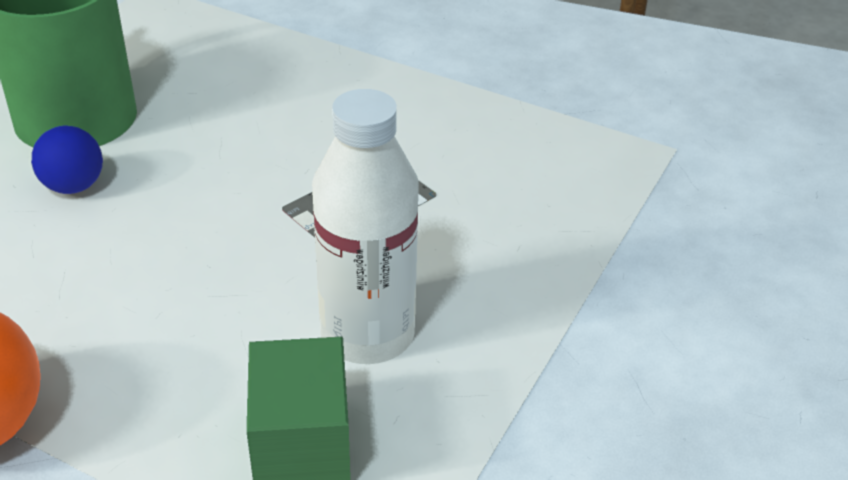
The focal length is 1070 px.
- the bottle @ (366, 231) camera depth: 51.7 centimeters
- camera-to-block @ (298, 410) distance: 49.2 centimeters
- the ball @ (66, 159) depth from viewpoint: 65.3 centimeters
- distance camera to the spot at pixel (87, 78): 68.7 centimeters
